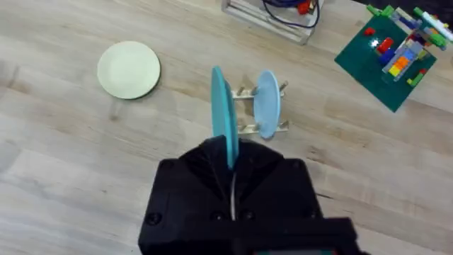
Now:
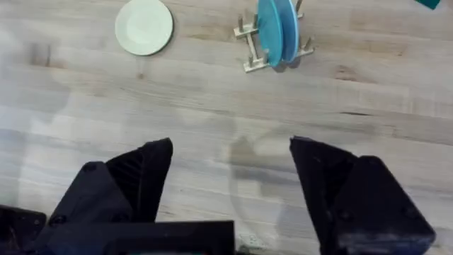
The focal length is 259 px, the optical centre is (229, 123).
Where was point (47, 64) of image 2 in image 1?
[9, 86]
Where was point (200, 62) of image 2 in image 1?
[180, 117]
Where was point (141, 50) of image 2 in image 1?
[120, 93]
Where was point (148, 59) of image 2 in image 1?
[126, 102]
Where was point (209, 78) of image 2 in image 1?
[186, 135]
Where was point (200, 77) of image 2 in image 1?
[177, 132]
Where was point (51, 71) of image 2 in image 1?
[11, 93]
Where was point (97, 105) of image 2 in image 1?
[57, 141]
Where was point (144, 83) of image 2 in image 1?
[116, 127]
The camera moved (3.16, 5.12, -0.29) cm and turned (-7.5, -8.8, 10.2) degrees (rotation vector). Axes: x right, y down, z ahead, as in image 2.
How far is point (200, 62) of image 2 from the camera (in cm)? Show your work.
Match in image 1: (180, 117)
Lens distortion: small
Without the rotation = (180, 117) rotated by (7.5, 8.8, -10.2) degrees = (217, 89)
Parallax in y = 89 - 62 = 27 px
Pixels from centre = 89 - 123 = -34 px
Depth = (focal length * move down - pixels from centre * move ahead) / parallax = (259 * 5.12 - (-34) * (-0.29)) / 27 = (1326.08 - 9.86) / 27 = 1316.22 / 27 = 48.7 cm
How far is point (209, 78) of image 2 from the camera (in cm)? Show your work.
Match in image 1: (186, 135)
Lens distortion: small
Without the rotation = (186, 135) rotated by (7.5, 8.8, -10.2) degrees = (226, 105)
Parallax in y = 105 - 78 = 27 px
Pixels from centre = 105 - 123 = -18 px
Depth = (focal length * move down - pixels from centre * move ahead) / parallax = (259 * 5.12 - (-18) * (-0.29)) / 27 = (1326.08 - 5.22) / 27 = 1320.86 / 27 = 48.9 cm
